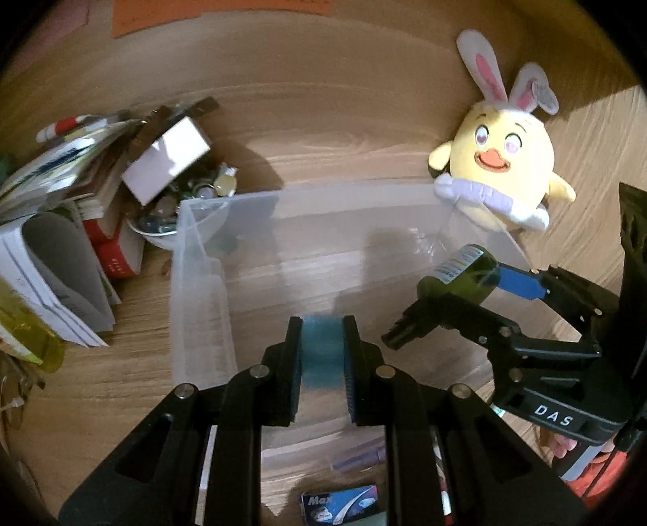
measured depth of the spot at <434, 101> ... 25.9 centimeters
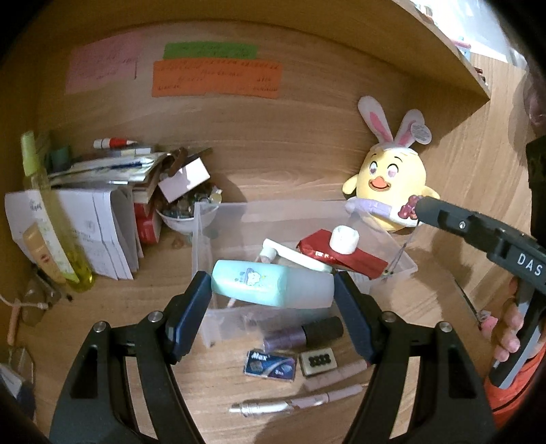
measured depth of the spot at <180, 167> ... 26.5 centimeters
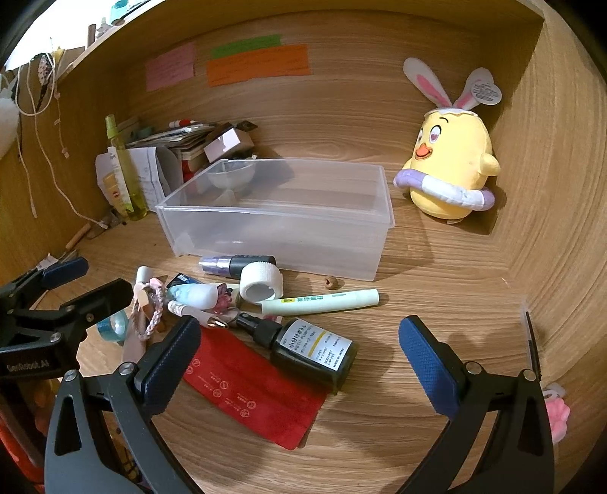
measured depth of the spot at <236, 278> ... 24.3 centimeters
